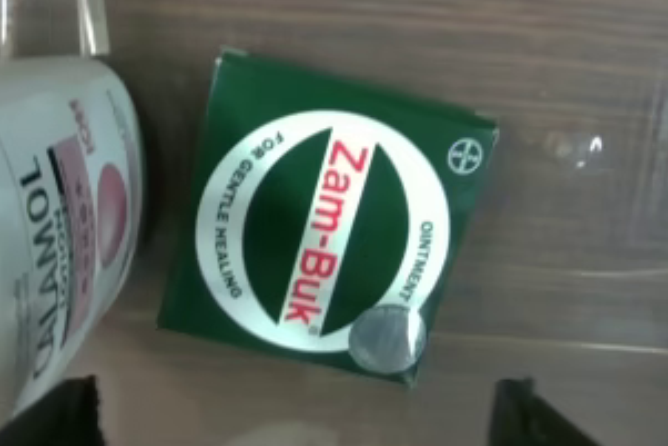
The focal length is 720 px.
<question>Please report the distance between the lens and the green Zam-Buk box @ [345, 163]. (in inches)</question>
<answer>6.2 inches</answer>
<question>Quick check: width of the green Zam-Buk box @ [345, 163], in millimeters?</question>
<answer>60 millimeters</answer>
